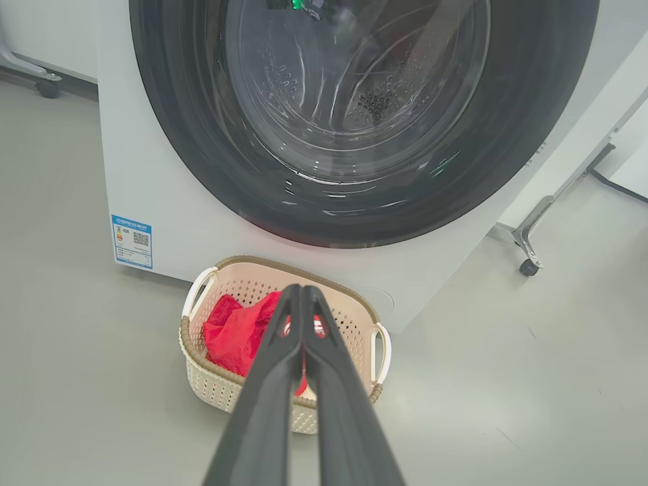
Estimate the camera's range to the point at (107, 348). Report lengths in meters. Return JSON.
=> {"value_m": 0.461}
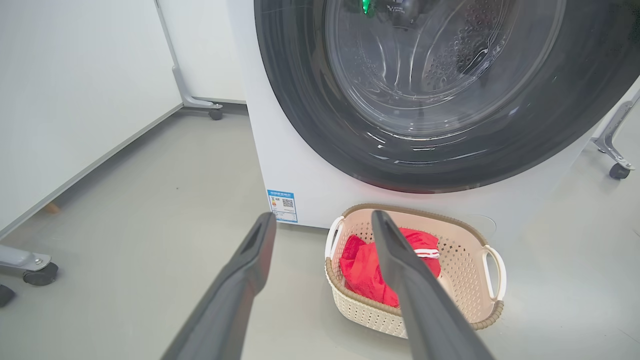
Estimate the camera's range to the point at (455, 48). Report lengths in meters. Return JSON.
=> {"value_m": 0.347}
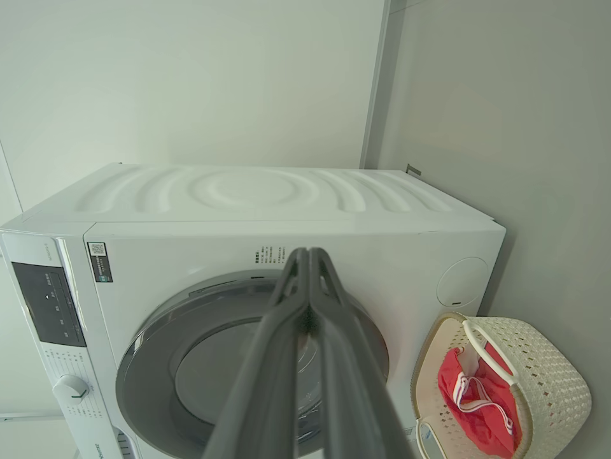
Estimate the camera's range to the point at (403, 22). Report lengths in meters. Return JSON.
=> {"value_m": 0.680}
